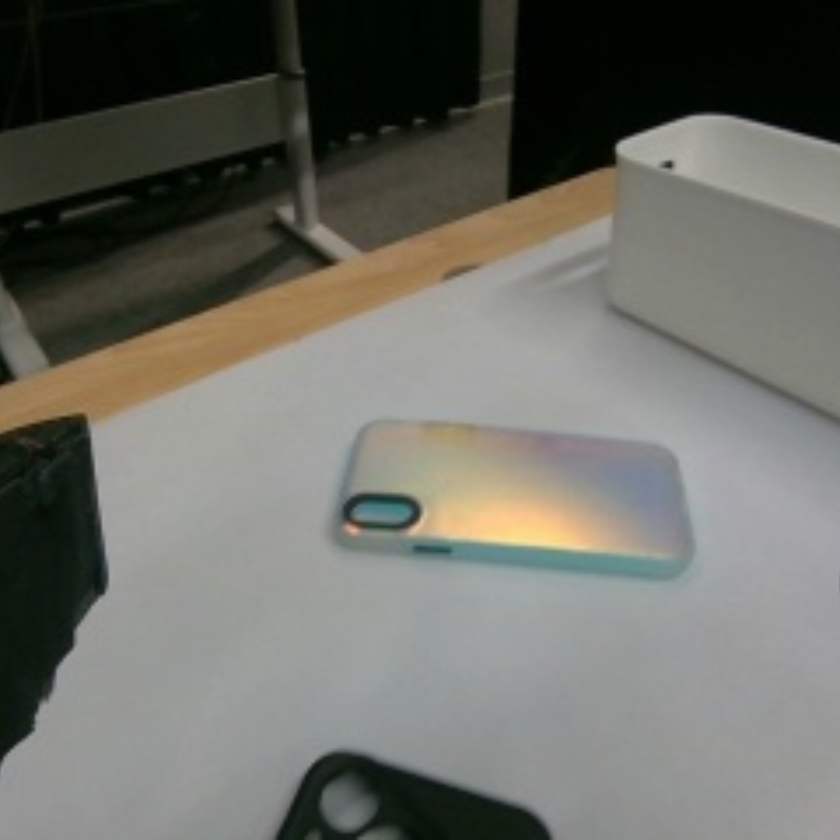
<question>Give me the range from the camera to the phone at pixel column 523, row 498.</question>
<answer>32.3 centimeters</answer>
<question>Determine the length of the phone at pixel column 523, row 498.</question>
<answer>14.3 centimeters</answer>
